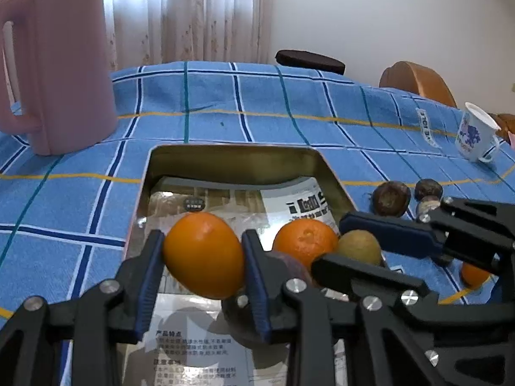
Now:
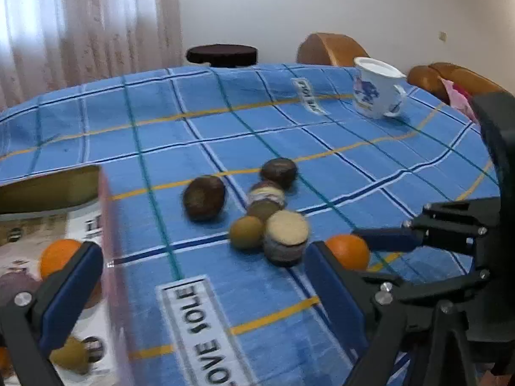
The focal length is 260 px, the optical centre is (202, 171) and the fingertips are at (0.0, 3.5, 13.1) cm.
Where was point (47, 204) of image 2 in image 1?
[229, 176]
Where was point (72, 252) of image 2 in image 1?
[326, 233]
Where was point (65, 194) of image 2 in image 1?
[252, 170]
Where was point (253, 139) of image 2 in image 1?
[397, 157]
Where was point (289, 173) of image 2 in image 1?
[439, 194]
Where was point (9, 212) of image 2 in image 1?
[180, 177]
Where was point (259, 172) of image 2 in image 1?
[415, 188]
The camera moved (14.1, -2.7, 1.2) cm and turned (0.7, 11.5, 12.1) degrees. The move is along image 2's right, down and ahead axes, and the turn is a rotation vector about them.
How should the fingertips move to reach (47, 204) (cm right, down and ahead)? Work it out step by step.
Match in image 1: (229, 176)
Lens distortion: too large to triangulate
Estimated depth ≈ 22.7 cm
Right of the camera ≈ -15.6 cm
Down from the camera ≈ 3.3 cm
Offset = (right, down, depth) - fingertips = (-15.6, 3.3, 22.7) - (0.0, 3.5, 13.1) = (-15.6, -0.2, 9.6) cm
Between the fingers? no
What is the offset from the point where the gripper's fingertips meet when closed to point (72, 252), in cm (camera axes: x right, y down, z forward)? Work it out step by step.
Match in image 1: (326, 233)
Lens distortion: too large to triangulate
Estimated depth ≈ 15.2 cm
Right of the camera ≈ -8.7 cm
Down from the camera ≈ 5.4 cm
Offset = (right, down, depth) - fingertips = (-8.7, 5.4, 15.2) - (0.0, 3.5, 13.1) = (-8.7, 1.9, 2.1) cm
Between the fingers? no
